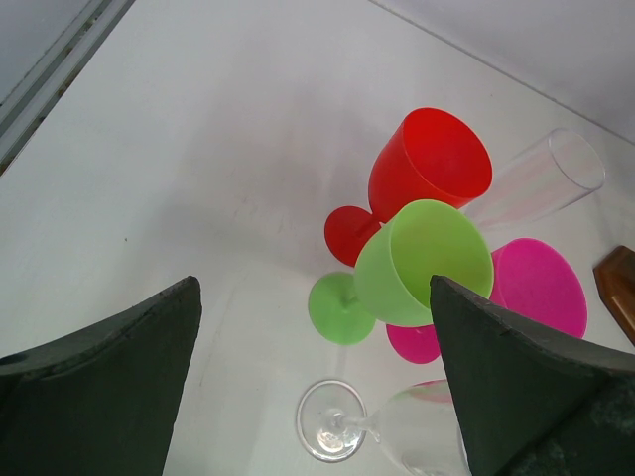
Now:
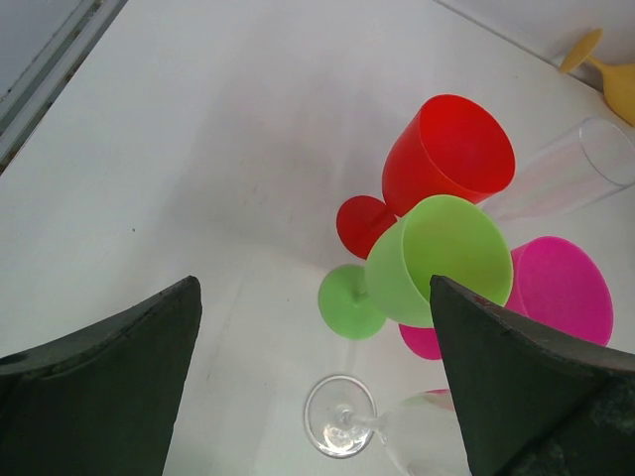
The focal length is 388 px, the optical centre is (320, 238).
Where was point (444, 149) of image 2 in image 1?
[425, 159]
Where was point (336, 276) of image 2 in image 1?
[325, 283]
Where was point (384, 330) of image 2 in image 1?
[373, 335]
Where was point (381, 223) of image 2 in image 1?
[367, 232]
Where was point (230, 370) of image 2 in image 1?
[223, 376]
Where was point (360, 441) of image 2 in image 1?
[352, 445]
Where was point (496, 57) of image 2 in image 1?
[472, 75]
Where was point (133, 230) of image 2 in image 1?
[125, 240]
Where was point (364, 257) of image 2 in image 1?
[352, 264]
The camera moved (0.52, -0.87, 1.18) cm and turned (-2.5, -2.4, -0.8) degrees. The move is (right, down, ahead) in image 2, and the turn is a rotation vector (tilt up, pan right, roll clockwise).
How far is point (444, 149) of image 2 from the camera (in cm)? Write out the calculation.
Match in image 1: (425, 159)
Lens distortion: small
With the camera's turn undone = (425, 159) rotated by (2.5, 2.4, 0.8) degrees = (445, 142)
Shift in y = 142 - 149 = -7 px, too small to triangulate
Estimated depth ≈ 32.2 cm
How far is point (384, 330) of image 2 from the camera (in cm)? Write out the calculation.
Match in image 1: (373, 335)
Lens distortion: small
With the camera's turn undone = (373, 335) rotated by (2.5, 2.4, 0.8) degrees = (388, 319)
Shift in y = 319 - 330 = -11 px
Pixels from centre = 319 - 238 = 81 px
Depth = (focal length · move down - pixels from centre · move ahead) / shift = (388 · (-0.87) - 81 · 1.18) / (-11) = (-337.56 - 95.58) / (-11) = -433.14 / (-11) = 39.4 cm
